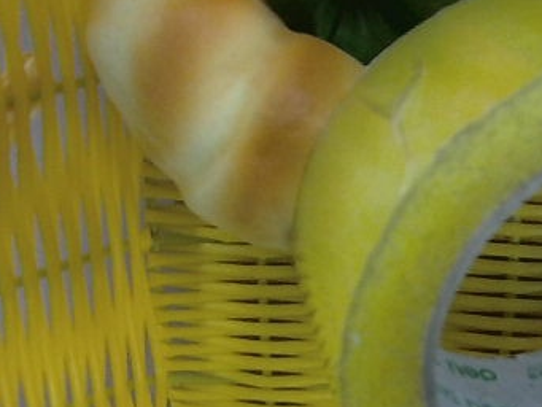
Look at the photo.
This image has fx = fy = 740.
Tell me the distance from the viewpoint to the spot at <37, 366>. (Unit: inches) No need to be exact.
8

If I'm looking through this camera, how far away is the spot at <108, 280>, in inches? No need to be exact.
8

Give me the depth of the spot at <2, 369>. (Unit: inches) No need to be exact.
7

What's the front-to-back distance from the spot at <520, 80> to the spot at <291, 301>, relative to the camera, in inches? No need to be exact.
4

